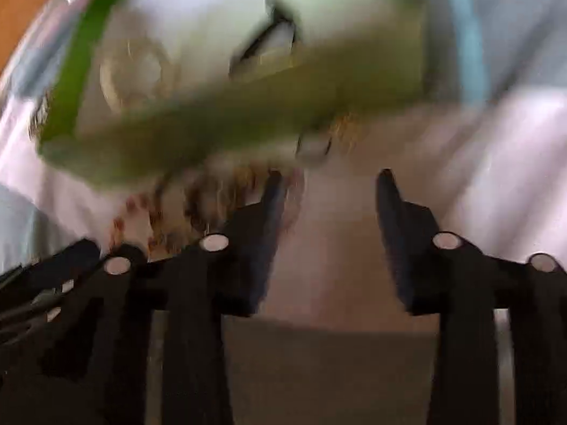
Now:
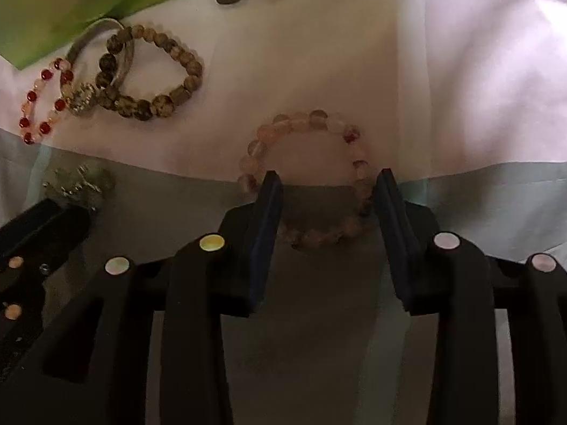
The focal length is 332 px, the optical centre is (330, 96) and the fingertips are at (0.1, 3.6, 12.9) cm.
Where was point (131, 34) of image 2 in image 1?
[218, 185]
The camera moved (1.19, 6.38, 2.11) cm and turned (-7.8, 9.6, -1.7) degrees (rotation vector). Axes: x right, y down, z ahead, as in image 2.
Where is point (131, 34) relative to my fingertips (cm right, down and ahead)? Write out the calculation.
In image 1: (218, 185)
Lens distortion: too large to triangulate
Depth ≈ 16.3 cm
Right of the camera ≈ -11.4 cm
Down from the camera ≈ -3.6 cm
From the fingertips = (right, down, depth) - fingertips = (-11.4, -3.6, 16.3) - (0.1, 3.6, 12.9) = (-11.5, -7.2, 3.4) cm
Between the fingers? no
